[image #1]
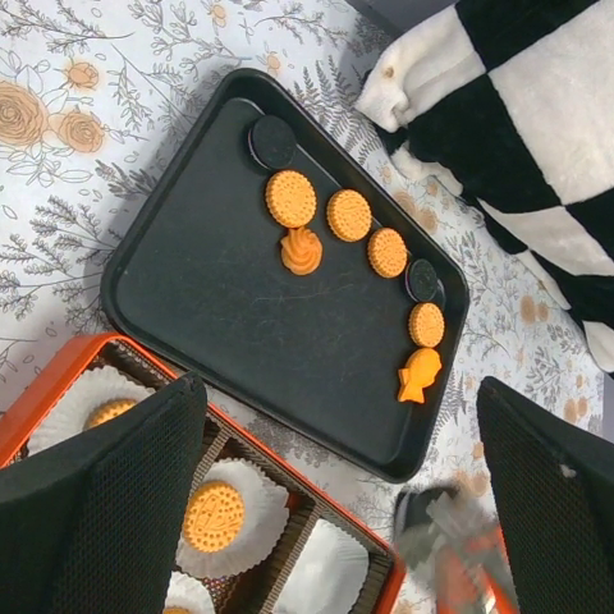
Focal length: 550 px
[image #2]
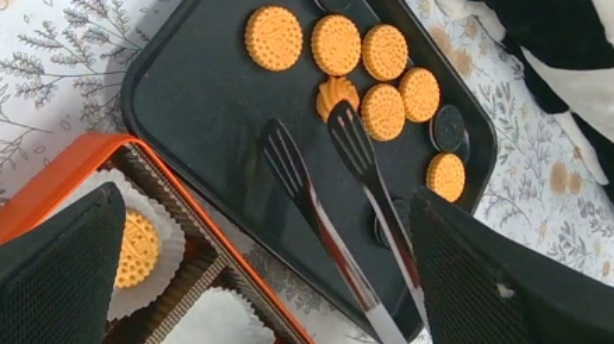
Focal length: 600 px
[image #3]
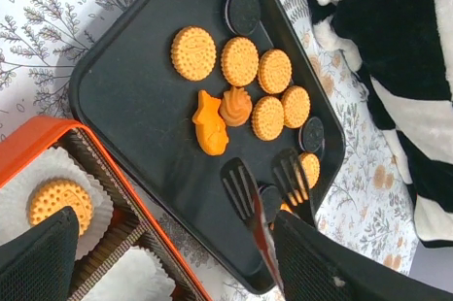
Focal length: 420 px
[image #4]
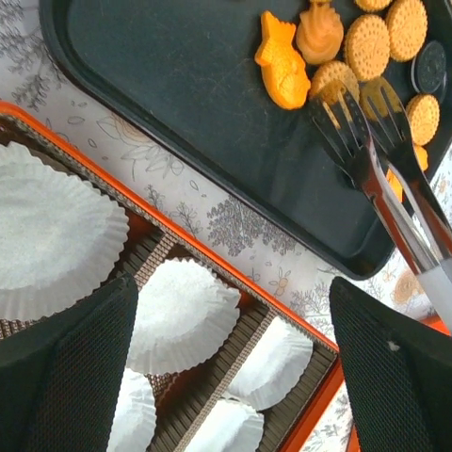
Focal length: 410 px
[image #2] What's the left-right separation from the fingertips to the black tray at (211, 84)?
Left: 4.4 centimetres.
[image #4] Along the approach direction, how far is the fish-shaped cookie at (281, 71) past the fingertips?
~17.3 centimetres.
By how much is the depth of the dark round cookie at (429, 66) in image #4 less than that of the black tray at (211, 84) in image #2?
6.2 centimetres.
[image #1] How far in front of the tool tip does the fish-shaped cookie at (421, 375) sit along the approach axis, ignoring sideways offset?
~22.6 centimetres.
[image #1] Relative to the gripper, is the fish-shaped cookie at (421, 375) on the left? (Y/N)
N.
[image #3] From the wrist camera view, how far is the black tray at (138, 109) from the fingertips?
~22.8 centimetres.
